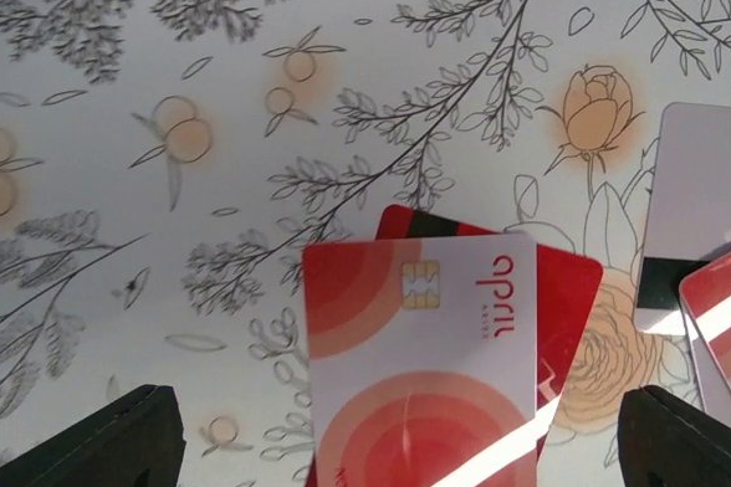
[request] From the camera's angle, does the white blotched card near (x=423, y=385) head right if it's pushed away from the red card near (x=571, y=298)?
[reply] no
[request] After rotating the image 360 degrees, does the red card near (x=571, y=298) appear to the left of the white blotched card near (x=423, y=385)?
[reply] no
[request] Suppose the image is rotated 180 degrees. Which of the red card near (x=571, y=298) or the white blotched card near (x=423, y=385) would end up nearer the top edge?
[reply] the white blotched card
